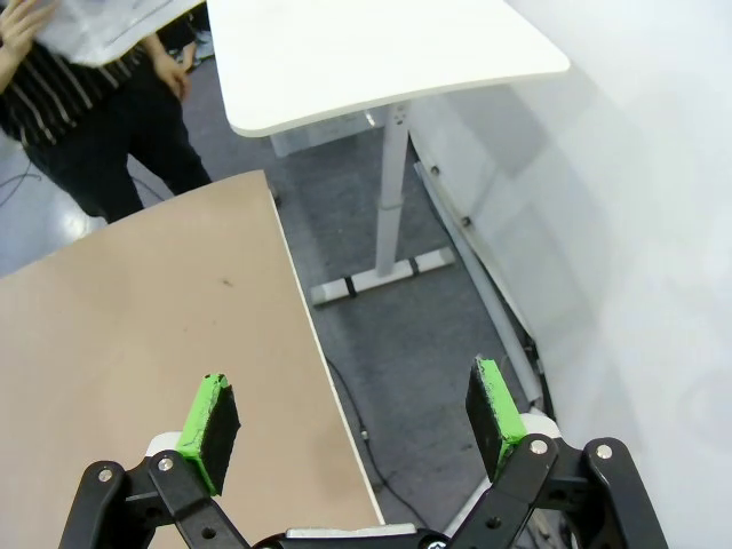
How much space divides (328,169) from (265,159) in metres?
0.290

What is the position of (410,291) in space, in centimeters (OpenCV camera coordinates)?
(15.6, 3.1, 148.2)

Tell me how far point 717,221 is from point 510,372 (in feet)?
3.102

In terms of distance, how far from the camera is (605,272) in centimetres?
84.8

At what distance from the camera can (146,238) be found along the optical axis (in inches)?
18.19

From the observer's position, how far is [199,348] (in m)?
0.406

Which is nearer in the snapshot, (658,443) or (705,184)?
(705,184)

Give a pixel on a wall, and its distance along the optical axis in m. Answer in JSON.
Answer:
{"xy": [641, 172], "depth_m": 0.648}

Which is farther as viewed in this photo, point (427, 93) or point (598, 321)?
point (598, 321)

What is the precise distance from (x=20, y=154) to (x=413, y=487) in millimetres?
2761

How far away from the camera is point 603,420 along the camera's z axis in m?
0.980

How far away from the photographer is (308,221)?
159.3cm

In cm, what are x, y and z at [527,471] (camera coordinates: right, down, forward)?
(3.6, 4.2, 8.1)

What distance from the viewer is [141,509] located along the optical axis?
8.2 centimetres

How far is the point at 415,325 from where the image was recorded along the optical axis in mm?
1427

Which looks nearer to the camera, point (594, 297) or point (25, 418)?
point (25, 418)

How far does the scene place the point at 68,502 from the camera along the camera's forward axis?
12.70 inches

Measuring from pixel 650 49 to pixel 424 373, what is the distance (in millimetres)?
1139
